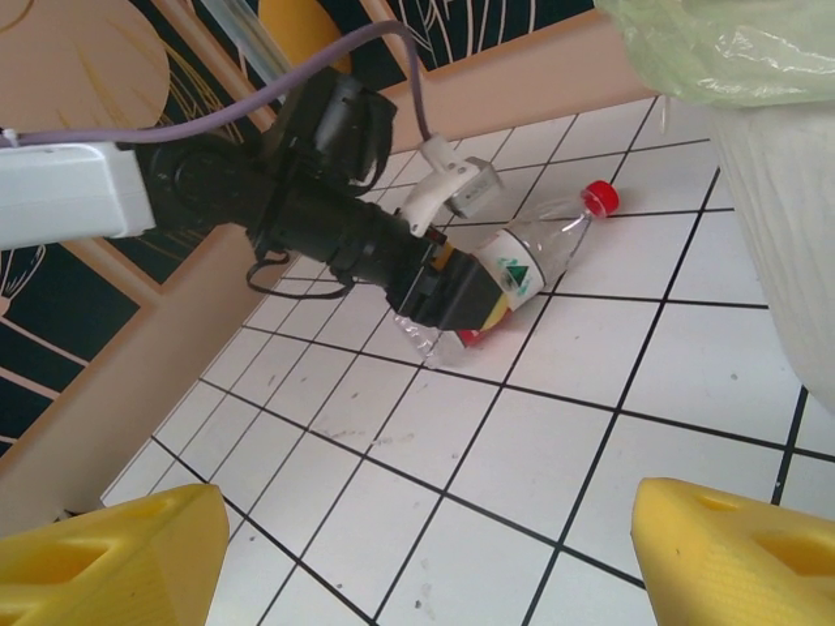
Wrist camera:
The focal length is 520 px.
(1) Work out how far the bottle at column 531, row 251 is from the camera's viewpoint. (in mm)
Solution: Around 453 millimeters
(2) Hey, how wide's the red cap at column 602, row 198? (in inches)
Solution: Around 1.3 inches
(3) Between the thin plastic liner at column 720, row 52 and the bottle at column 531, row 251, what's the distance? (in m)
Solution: Around 0.312 meters
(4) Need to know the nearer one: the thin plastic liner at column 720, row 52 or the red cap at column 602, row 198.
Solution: The thin plastic liner
